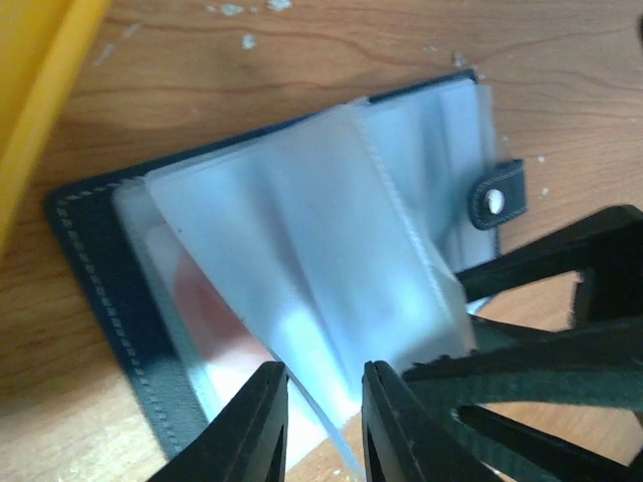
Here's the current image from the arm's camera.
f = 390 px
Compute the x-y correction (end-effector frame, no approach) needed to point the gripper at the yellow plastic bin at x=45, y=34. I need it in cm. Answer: Left 4.3 centimeters, up 7.5 centimeters
